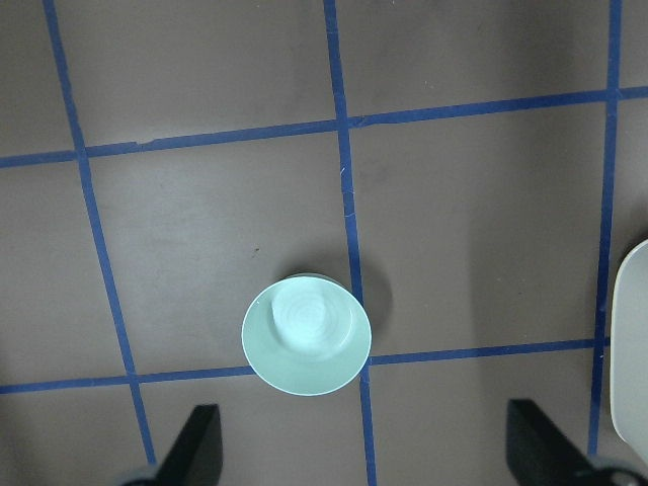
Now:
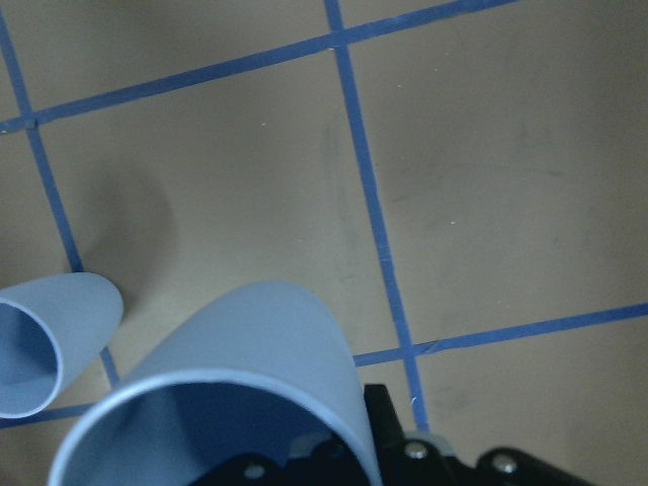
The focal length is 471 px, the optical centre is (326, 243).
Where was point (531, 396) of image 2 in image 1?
[444, 174]
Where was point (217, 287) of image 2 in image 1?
[179, 44]
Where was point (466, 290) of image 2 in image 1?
[399, 68]
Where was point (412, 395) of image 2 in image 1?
[344, 165]
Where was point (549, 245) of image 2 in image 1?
[472, 32]
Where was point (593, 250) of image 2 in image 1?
[509, 41]
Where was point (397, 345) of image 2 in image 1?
[335, 116]
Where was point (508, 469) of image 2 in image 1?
on the gripper
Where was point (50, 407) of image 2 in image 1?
[13, 155]
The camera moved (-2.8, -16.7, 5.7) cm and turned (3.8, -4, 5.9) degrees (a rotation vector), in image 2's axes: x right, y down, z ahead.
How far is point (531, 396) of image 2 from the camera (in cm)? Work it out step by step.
Match in image 1: (444, 174)
Lens distortion: small
With the camera's turn undone = (444, 174) rotated by (-3.8, 4, -5.9) degrees = (472, 191)
Disparity in y = 191 - 396 = -205 px
Pixels from centre = 191 - 243 = -52 px
Depth = (focal length * move down - pixels from centre * move ahead) / disparity = (471 * (-16.7) - (-52) * 5.7) / (-205) = (-7865.7 - (-296.4)) / (-205) = -7569.3 / (-205) = 36.9 cm
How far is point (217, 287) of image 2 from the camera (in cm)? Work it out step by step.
Match in image 1: (179, 44)
Lens distortion: small
With the camera's turn undone = (179, 44) rotated by (-3.8, 4, -5.9) degrees = (200, 97)
Disparity in y = 97 - 287 = -190 px
Pixels from centre = 97 - 243 = -146 px
Depth = (focal length * move down - pixels from centre * move ahead) / disparity = (471 * (-16.7) - (-146) * 5.7) / (-190) = (-7865.7 - (-832.2)) / (-190) = -7033.5 / (-190) = 37.0 cm
